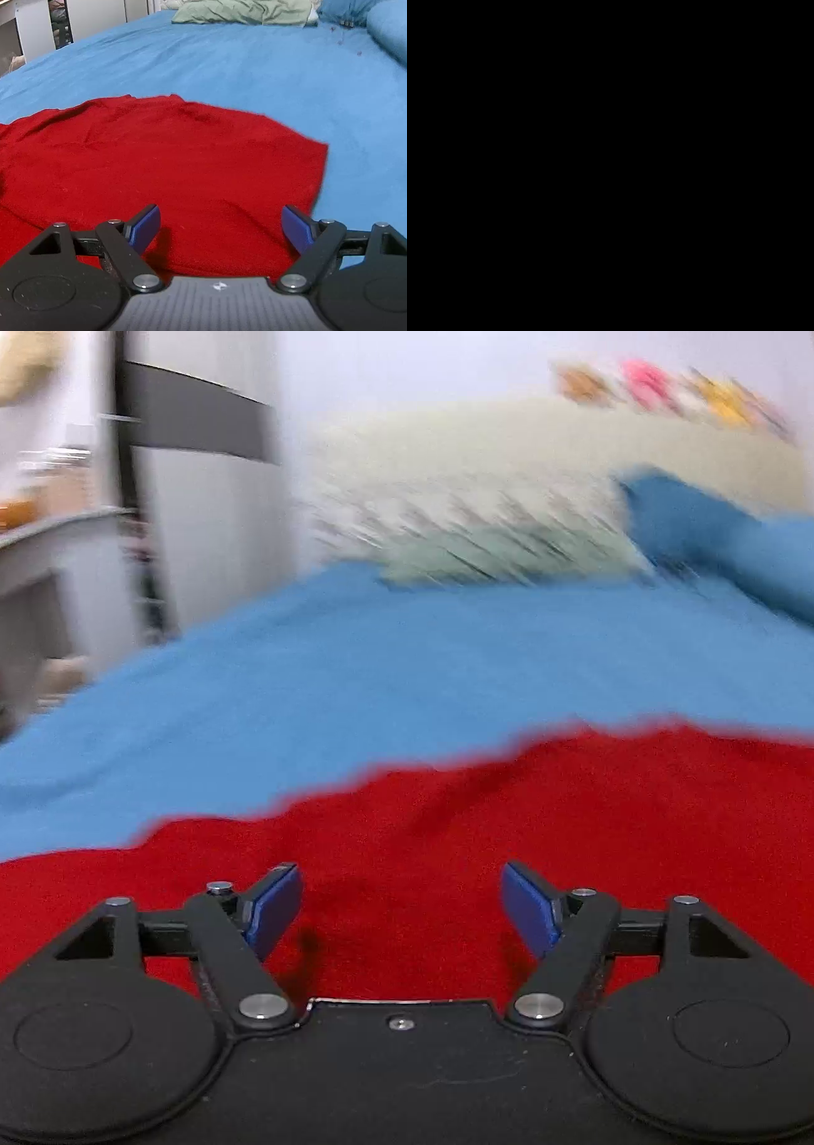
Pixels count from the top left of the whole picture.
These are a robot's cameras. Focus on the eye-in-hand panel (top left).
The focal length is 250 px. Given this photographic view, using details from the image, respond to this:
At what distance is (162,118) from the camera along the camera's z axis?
0.977ft

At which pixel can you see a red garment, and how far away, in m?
(161, 170), 0.219 m

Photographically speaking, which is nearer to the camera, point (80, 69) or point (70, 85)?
point (70, 85)

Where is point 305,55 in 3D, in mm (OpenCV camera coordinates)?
(237, -258, 509)

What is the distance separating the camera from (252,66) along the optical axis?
0.452 metres

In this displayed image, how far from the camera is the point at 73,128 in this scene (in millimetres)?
303

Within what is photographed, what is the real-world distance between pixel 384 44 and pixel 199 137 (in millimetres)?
758

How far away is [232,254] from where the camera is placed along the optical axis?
0.149m

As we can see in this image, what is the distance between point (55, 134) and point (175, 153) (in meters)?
0.185

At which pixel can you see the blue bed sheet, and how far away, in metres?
[282, 69], 0.425 metres

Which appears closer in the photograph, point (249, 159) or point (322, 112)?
point (249, 159)

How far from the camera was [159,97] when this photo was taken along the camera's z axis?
1.156 feet

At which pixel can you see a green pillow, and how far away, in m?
(242, 11), 0.943 m

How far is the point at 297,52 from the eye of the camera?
1.731ft

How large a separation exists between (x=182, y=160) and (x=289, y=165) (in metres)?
0.096

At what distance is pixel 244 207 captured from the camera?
0.171m

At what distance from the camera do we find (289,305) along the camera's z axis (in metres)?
0.050

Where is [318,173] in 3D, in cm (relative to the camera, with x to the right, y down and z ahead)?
(9.7, 0.7, 19.5)

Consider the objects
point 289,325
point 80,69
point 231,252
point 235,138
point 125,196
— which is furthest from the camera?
point 80,69

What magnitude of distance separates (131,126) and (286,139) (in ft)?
0.577
